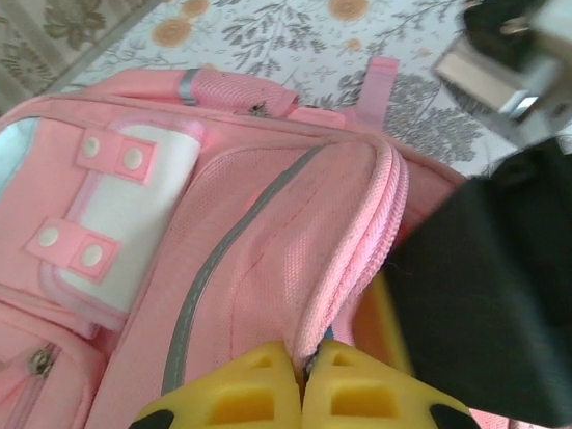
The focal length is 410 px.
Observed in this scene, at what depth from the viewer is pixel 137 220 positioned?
225 mm

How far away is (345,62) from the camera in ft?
1.242

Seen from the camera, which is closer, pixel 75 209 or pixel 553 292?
pixel 553 292

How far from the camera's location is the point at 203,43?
0.404m

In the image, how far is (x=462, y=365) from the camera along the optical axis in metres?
0.098

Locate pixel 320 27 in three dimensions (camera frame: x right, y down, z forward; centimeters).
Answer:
(3.4, -18.6, 39.9)

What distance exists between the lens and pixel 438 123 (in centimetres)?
34.5

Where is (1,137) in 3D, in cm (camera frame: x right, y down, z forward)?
(-18.4, -5.0, 26.1)

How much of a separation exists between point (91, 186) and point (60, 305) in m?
0.069

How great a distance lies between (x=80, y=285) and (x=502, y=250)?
0.676 feet

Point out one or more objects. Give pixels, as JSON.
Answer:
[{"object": "pink fabric student bag", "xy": [270, 245]}]

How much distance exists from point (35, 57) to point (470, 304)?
1.480 feet

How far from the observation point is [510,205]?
10.2 centimetres

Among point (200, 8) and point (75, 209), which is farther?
point (200, 8)

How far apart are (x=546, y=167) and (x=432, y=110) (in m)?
0.274

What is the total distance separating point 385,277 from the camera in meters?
0.119

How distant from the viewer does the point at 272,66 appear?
38.5 cm

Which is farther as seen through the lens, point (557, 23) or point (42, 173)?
point (42, 173)
